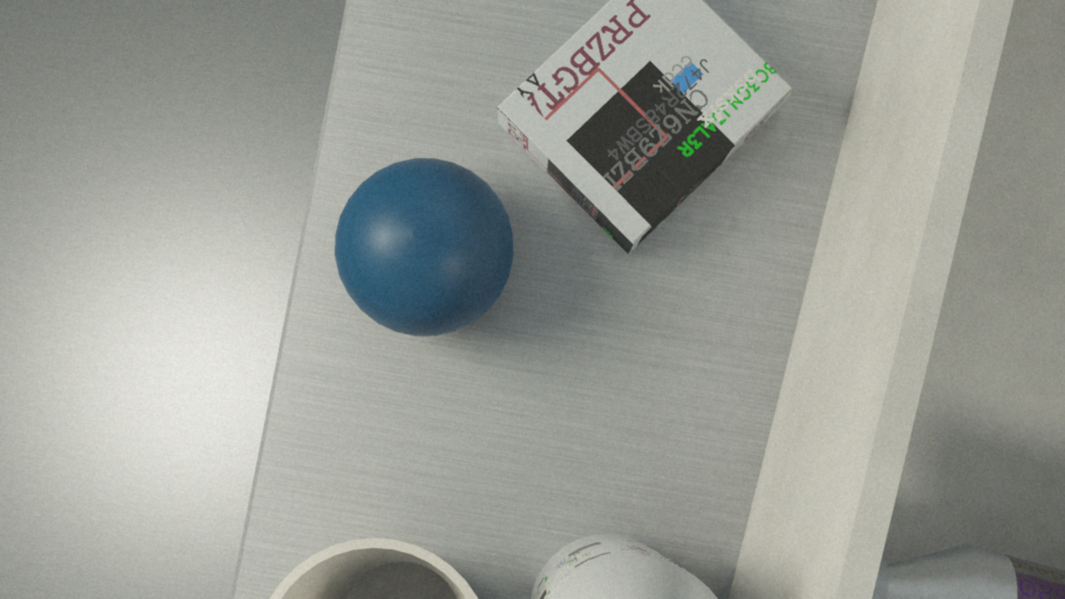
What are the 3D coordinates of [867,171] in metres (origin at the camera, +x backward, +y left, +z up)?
(-0.499, -0.118, 0.045)

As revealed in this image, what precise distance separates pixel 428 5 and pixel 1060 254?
0.890ft

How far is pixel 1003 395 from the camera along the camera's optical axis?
0.56 m

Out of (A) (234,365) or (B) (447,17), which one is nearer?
(B) (447,17)

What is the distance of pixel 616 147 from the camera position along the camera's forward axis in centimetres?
53.9

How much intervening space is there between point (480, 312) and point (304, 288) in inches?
3.22

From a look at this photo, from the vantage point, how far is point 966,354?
55.6 centimetres

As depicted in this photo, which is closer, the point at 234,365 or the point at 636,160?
the point at 636,160

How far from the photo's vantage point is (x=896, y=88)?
487mm

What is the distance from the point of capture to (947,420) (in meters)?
0.55

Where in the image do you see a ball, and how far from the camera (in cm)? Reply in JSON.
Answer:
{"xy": [423, 247], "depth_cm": 49.6}

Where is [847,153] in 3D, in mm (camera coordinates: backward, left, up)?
(-550, -122, 57)

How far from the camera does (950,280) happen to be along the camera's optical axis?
56.0cm

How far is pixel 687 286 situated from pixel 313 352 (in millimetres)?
150

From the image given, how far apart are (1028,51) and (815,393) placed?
0.19 metres

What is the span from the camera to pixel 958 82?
39.9 cm

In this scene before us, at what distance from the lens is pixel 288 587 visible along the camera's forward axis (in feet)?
1.44
